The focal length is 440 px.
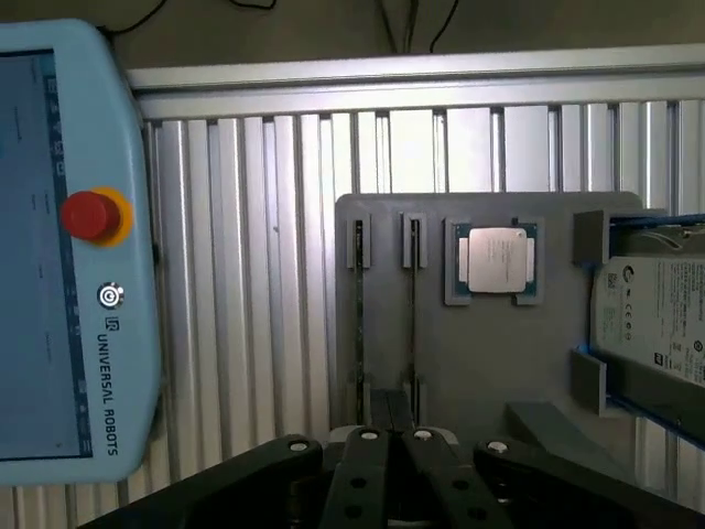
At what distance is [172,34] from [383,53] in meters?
0.569

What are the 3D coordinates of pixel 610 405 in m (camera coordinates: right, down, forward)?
(0.158, 0.083, 0.262)

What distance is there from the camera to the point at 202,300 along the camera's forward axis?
0.312 metres

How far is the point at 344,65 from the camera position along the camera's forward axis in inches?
11.75

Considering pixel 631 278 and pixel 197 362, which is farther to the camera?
pixel 197 362

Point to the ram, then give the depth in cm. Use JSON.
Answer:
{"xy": [360, 320], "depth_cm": 29.8}

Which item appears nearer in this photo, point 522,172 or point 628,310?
point 628,310

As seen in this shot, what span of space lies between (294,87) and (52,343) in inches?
9.32

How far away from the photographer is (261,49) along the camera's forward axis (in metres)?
1.138

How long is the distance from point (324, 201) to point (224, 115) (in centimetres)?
9.3

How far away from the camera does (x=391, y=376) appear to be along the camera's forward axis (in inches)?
11.81

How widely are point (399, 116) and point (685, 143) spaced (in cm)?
19.9

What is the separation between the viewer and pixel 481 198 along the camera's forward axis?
294 millimetres

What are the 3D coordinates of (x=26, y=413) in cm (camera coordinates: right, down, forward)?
(-21.5, 9.6, 28.4)

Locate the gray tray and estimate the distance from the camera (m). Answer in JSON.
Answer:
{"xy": [485, 365], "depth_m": 0.298}

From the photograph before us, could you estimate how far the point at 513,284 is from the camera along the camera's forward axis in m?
0.282

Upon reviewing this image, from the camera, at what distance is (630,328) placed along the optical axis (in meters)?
0.247

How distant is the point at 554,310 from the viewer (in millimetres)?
295
